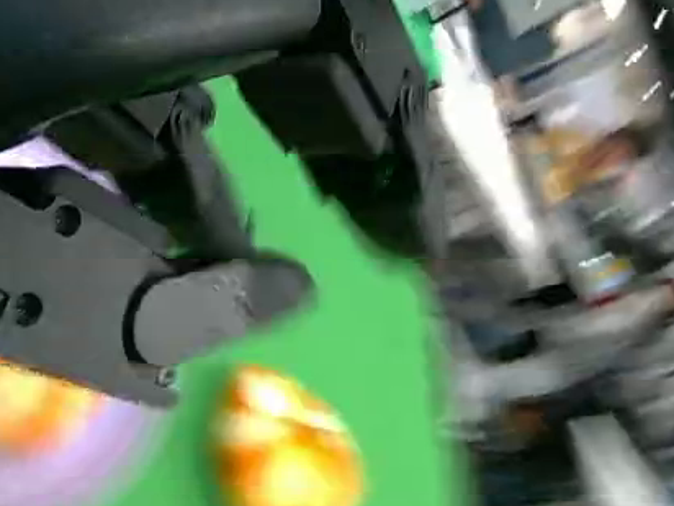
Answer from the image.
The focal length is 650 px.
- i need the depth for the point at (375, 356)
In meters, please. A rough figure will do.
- 0.64m
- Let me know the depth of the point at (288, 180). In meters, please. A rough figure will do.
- 0.61m
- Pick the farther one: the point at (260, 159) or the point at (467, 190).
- the point at (467, 190)
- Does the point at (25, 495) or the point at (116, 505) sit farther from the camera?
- the point at (116, 505)
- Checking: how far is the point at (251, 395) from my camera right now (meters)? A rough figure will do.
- 0.39m
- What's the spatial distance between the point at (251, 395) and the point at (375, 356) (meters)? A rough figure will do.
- 0.27m
